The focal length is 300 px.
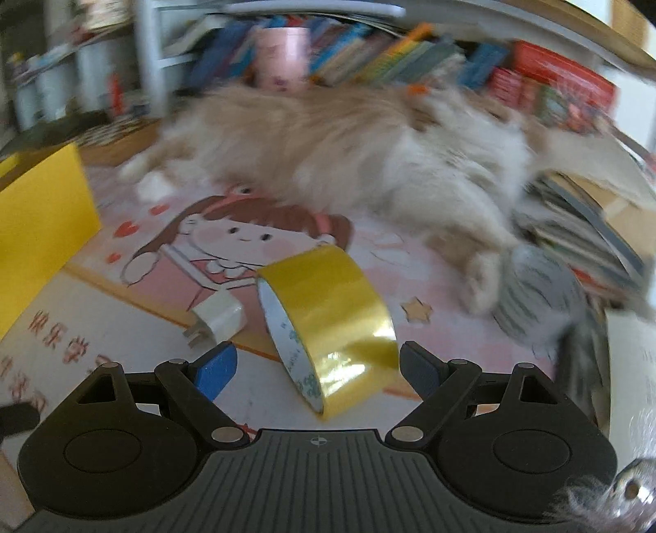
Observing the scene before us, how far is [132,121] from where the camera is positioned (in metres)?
0.511

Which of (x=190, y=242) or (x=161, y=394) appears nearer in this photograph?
(x=161, y=394)

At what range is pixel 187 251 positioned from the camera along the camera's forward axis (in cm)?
27.6

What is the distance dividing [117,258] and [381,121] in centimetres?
30.1

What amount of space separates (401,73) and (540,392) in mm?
501

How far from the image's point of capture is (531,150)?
24.5cm

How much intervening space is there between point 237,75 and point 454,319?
0.575m

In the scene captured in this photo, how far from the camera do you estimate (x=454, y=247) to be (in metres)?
0.268

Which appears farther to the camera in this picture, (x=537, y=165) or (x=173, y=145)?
(x=173, y=145)

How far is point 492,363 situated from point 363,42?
49.7cm

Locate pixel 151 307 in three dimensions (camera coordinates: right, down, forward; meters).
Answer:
(-0.136, 0.028, 0.225)

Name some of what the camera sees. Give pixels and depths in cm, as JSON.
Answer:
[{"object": "plug", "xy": [219, 318], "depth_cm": 19.2}, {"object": "tape roll", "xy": [328, 295], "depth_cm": 13.5}]

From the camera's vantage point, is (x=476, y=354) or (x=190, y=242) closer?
(x=476, y=354)

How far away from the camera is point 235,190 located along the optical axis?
1.176 ft

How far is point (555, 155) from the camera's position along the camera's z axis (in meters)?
0.238

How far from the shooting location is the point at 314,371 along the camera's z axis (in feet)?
0.381

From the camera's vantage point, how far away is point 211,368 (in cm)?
10.0

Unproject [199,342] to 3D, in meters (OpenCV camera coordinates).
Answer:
(-0.083, 0.049, 0.202)
